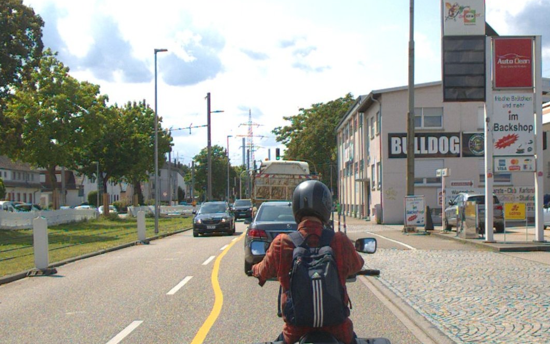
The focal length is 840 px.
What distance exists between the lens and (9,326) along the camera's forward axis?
10.9 metres

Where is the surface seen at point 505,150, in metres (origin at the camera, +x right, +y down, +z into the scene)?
(7.05, -0.62, 25.54)

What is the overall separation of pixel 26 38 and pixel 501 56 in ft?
85.3

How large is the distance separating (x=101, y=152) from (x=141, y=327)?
6469 centimetres

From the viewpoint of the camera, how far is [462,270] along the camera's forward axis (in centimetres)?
1717

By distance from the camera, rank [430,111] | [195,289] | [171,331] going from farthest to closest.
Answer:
[430,111]
[195,289]
[171,331]

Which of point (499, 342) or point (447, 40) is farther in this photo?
point (447, 40)

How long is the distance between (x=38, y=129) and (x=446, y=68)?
3559cm

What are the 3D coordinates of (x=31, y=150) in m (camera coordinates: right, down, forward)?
(-15.52, -1.31, 54.33)

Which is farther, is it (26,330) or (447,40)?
(447,40)

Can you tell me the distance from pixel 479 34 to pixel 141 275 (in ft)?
44.2

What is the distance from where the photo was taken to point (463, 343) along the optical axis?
29.2ft

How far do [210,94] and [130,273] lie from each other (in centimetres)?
5270

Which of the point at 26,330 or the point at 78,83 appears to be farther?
the point at 78,83

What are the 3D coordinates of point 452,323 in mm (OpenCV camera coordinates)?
(2190, 1780, 10267)

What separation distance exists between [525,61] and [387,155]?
24.2m

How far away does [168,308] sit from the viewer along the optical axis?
1213cm

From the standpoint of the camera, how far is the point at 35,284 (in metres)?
16.4

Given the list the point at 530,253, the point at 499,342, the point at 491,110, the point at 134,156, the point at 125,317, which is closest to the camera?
the point at 499,342

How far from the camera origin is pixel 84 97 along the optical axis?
60.8 m

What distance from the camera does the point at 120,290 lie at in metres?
14.7

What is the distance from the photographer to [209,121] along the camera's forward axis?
70.4m

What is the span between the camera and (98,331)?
10.1 meters
